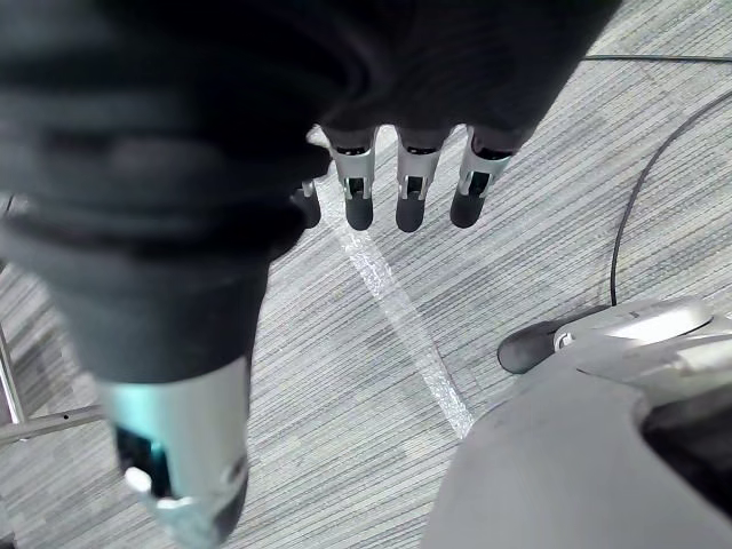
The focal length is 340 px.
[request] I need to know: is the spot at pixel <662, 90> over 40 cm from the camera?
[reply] yes
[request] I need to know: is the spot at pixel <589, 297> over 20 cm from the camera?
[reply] yes
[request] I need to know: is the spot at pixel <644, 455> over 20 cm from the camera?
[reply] no
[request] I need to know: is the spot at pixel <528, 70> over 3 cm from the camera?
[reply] yes
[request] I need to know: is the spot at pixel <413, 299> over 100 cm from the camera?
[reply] no
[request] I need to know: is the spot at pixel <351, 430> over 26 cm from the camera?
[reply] yes
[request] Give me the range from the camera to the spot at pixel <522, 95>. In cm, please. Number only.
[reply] 7.9
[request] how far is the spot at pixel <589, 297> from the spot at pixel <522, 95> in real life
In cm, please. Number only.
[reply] 52.9
